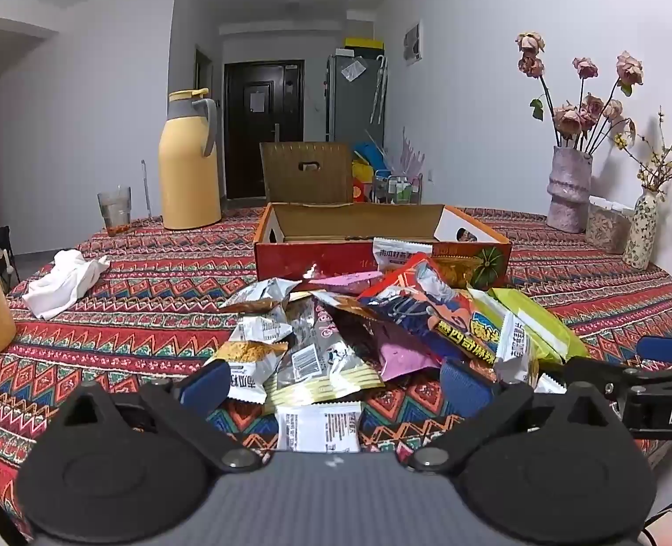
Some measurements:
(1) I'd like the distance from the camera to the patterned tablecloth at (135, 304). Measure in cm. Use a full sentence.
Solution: The distance between the lens and the patterned tablecloth at (135, 304) is 36 cm.
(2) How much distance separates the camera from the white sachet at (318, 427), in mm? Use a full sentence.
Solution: Measured from the camera, the white sachet at (318, 427) is 197 mm away.
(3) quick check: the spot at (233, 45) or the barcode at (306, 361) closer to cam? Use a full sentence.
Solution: Of the spot at (233, 45) and the barcode at (306, 361), the camera is closer to the barcode at (306, 361).
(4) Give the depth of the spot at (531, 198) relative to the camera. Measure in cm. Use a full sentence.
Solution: The range from the camera to the spot at (531, 198) is 110 cm.
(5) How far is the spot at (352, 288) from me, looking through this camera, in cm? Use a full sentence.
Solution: From where the picture was taken, the spot at (352, 288) is about 31 cm away.
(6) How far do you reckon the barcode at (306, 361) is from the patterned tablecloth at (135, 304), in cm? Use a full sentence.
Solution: The actual distance between the barcode at (306, 361) and the patterned tablecloth at (135, 304) is close to 25 cm.
